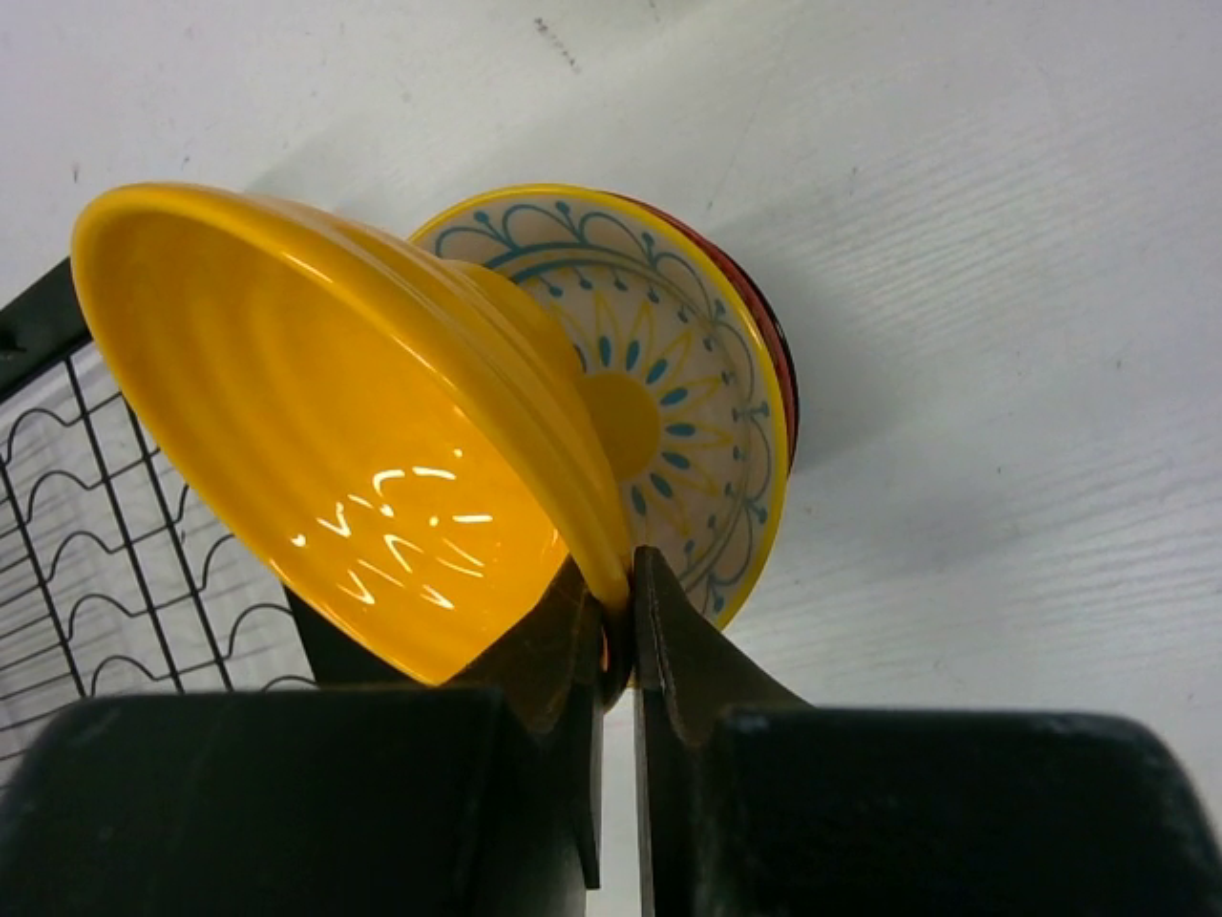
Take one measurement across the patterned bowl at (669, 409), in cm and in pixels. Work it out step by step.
Physical size ≈ 9.1 cm
Edge pixels: (529, 186), (776, 522)
Size in pixels = sqrt((776 - 529)^2 + (522 - 186)^2) = 417 px
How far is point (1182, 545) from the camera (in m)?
0.22
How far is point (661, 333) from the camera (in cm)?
19.8
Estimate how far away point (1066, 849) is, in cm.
3.0
